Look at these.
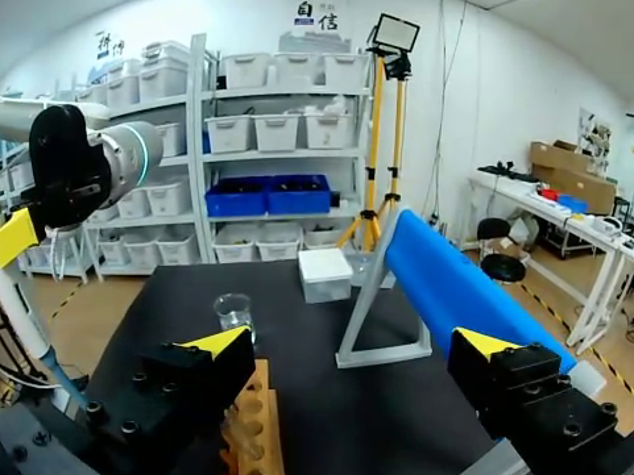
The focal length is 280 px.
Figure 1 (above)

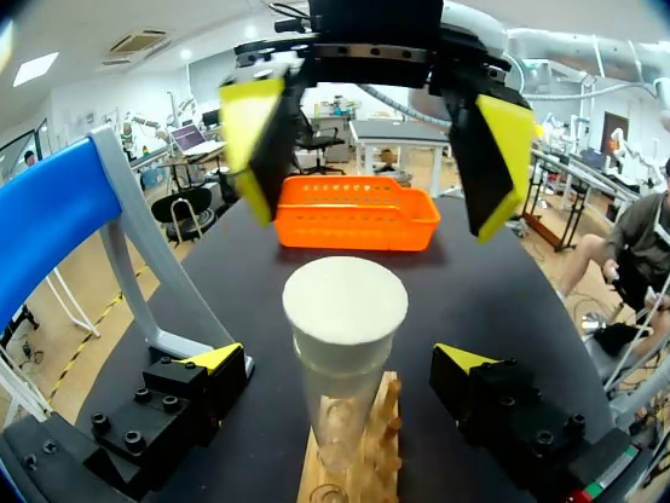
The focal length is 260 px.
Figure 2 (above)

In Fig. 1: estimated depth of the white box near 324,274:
582 millimeters
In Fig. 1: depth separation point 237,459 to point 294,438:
69 millimeters
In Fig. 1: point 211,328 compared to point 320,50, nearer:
point 211,328
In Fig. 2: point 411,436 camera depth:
188 millimeters
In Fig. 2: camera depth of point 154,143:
3101 millimeters
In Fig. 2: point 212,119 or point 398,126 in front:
point 398,126
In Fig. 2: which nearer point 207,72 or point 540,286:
point 540,286
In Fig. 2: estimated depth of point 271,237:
495 millimeters
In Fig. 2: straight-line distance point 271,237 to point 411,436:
416 millimeters
